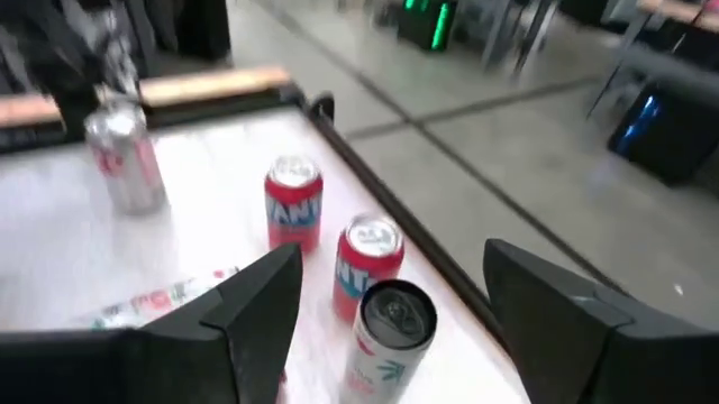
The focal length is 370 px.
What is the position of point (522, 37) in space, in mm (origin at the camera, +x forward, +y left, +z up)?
(3651, -1646, 1652)

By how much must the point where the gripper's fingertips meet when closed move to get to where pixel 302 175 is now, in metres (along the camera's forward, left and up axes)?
(0.295, 0.072, 0.048)

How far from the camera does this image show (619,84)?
293.2 cm

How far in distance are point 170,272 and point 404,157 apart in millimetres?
1768

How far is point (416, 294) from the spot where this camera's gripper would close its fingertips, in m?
0.170

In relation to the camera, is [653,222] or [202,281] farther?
[653,222]

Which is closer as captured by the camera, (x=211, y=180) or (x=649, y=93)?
(x=211, y=180)

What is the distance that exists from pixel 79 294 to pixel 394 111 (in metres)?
2.278

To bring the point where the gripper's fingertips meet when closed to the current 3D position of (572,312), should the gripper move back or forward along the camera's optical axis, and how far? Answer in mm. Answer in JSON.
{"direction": "back", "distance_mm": 40}

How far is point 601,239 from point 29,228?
207.2cm

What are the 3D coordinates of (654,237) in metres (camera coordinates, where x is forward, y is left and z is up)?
(1.819, -1.482, -0.177)

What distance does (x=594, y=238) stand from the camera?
176.4 centimetres

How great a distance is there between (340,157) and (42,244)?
17.04 inches

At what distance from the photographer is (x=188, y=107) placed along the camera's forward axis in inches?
28.50

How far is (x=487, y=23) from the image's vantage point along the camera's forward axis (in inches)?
143.20

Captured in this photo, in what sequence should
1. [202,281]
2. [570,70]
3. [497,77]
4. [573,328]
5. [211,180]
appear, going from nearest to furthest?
[573,328], [202,281], [211,180], [497,77], [570,70]

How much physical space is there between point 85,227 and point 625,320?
0.581 metres

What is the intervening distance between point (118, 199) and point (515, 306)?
0.518 m

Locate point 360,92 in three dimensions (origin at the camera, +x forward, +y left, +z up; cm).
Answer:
(263.5, -0.8, 78.7)

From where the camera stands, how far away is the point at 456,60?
11.019 ft

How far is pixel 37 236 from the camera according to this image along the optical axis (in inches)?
18.21

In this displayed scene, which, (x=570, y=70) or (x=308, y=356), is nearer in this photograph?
(x=308, y=356)

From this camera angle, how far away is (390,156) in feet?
6.834

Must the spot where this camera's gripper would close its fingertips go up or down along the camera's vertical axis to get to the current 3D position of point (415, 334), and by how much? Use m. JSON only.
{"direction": "down", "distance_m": 0.071}

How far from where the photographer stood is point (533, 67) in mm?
3440

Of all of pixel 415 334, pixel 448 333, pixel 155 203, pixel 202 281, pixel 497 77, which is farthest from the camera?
pixel 497 77

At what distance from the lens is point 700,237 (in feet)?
6.109
